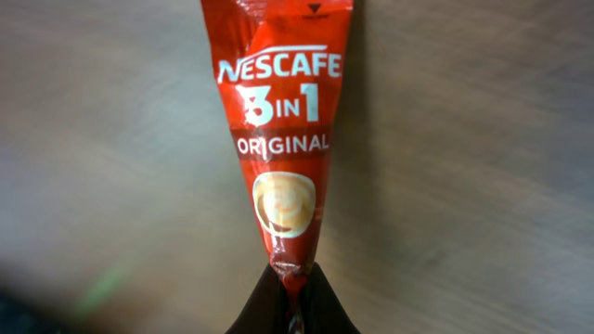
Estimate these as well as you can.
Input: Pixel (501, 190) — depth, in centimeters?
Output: 8.5 cm.
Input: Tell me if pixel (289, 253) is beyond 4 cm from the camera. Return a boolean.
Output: True
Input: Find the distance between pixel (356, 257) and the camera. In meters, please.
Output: 0.120 m.
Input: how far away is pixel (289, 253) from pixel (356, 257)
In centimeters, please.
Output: 5.5 cm.
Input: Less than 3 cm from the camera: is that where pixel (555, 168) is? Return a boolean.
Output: False
